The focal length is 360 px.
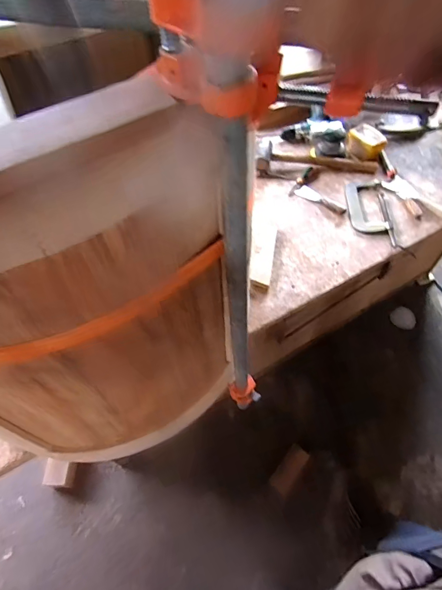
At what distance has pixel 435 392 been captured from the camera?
1537 millimetres

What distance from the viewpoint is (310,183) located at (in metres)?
1.07

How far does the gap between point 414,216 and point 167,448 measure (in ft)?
3.72

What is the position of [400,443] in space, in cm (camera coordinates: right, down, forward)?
(69.4, 57.4, 139.7)

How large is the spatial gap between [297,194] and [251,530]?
1108mm

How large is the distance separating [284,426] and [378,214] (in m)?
0.84

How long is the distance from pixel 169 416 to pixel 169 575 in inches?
38.93

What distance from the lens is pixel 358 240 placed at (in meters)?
0.93

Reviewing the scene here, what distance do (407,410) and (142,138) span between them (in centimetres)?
156.8

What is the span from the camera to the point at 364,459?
1351 millimetres

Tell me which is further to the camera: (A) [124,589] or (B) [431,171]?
(A) [124,589]

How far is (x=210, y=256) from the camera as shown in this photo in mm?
412

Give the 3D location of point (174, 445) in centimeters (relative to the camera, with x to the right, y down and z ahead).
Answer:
(-17.5, 56.3, 135.6)

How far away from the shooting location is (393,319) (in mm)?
1683

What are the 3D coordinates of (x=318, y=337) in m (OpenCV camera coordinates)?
(0.400, 0.177, 1.492)

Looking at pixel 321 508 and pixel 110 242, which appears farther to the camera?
pixel 321 508

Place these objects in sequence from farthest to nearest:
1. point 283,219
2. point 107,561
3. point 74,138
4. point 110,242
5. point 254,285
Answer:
point 107,561 > point 283,219 > point 254,285 > point 110,242 > point 74,138

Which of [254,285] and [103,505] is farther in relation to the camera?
[103,505]

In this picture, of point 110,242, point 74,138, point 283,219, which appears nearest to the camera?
point 74,138

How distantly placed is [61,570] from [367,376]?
4.365ft

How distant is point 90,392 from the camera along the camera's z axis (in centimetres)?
43.3

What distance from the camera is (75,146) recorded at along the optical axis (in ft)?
0.75

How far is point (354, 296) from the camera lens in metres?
1.61
